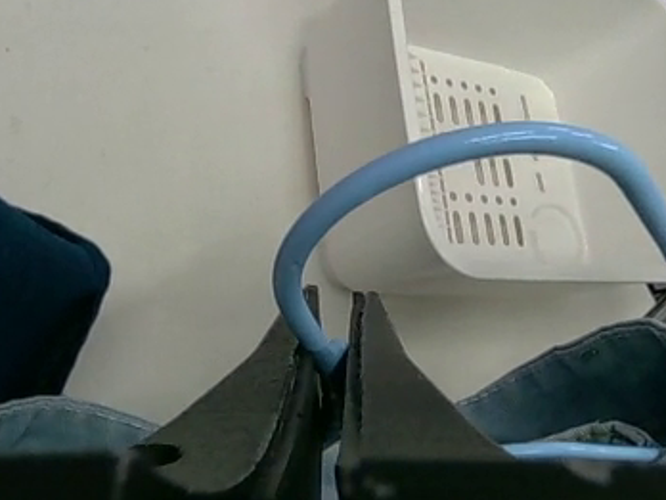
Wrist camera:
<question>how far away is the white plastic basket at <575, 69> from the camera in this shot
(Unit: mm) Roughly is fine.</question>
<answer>764 mm</answer>
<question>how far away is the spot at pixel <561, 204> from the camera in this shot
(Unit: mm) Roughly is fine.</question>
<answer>755 mm</answer>
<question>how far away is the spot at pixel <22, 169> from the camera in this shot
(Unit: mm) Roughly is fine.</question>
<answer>506 mm</answer>
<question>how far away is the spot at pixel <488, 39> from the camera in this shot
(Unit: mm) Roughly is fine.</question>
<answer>717 mm</answer>
